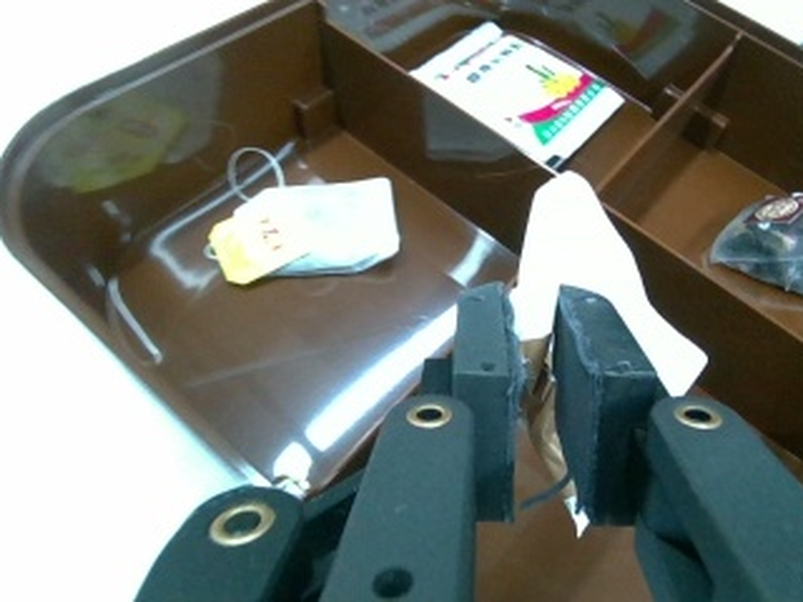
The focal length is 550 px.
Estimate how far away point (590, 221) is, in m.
0.11
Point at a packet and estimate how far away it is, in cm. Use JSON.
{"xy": [781, 242], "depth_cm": 21.7}
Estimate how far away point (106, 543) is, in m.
0.15
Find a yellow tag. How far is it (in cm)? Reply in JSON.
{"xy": [262, 239], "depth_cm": 19.5}
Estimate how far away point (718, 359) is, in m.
0.19
